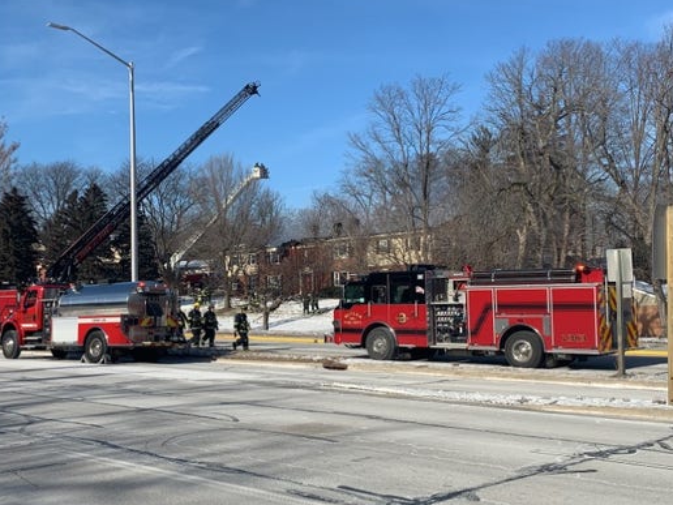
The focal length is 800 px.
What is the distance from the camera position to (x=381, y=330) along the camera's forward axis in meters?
23.5

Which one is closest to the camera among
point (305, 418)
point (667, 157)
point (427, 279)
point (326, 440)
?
point (326, 440)

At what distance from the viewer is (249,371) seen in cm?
2116

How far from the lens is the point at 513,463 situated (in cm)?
892

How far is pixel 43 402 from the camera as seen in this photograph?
1429 centimetres

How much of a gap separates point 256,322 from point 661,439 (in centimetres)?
4379

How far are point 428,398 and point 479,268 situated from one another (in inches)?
1086

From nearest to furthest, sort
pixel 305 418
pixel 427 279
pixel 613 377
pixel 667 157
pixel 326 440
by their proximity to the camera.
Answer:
pixel 326 440, pixel 305 418, pixel 613 377, pixel 427 279, pixel 667 157

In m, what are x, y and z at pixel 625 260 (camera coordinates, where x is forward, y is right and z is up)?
(16.79, 5.69, -0.18)

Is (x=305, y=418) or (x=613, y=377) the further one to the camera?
(x=613, y=377)

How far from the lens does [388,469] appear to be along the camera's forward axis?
8.66 metres

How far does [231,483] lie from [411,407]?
6.25 m

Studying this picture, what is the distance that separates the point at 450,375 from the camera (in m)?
19.2

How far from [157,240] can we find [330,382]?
50986mm

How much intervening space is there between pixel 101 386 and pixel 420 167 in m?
35.5

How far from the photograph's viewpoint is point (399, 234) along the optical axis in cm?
4653

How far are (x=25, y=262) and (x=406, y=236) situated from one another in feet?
116

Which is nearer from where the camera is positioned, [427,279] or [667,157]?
[427,279]

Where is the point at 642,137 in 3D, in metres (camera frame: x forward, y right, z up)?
(41.79, 14.87, 5.59)

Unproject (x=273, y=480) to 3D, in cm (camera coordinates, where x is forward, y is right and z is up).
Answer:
(807, -64, -232)

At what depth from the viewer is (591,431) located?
11160 millimetres

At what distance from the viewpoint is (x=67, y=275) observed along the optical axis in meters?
40.4
